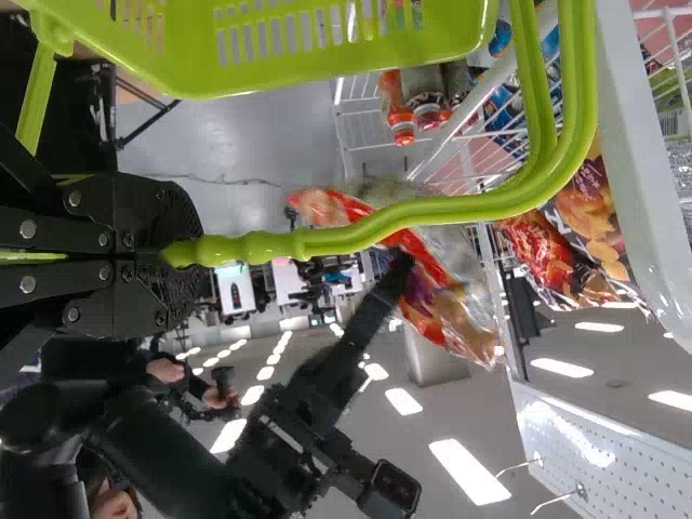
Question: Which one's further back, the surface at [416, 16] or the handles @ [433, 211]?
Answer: The surface at [416, 16]

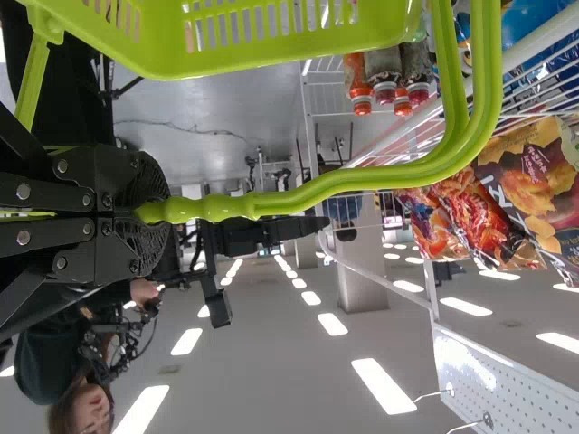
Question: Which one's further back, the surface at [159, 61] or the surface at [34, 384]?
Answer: The surface at [34, 384]

